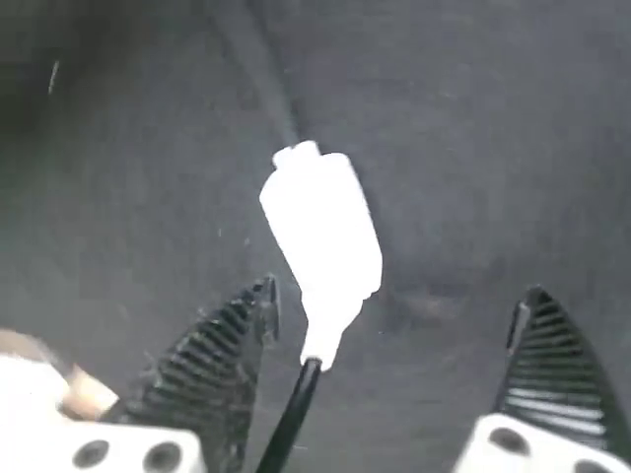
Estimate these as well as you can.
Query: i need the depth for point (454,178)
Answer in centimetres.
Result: Estimated at 15.9 cm.
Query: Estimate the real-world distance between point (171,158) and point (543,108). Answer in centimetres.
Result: approx 12.7 cm
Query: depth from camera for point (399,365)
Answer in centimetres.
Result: I'd say 20.4 cm.
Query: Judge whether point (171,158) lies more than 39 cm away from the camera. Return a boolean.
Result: false
